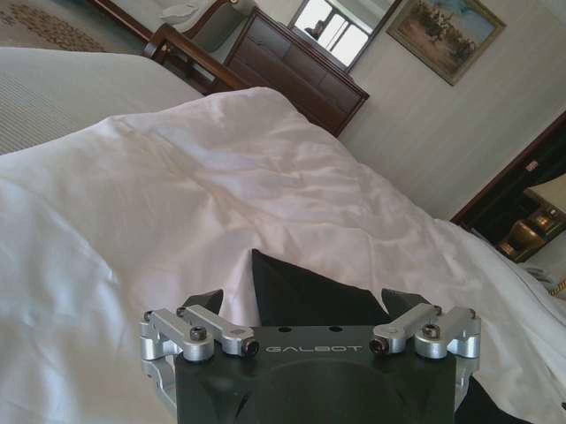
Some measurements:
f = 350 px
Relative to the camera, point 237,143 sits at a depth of 0.73m.
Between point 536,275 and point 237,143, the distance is 2.17m.
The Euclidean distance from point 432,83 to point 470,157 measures 0.84m.
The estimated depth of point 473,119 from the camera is 3.31m.
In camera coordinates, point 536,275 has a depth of 2.09m.
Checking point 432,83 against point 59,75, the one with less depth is point 59,75.
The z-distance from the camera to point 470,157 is 3.44m.
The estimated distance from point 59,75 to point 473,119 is 3.45m.
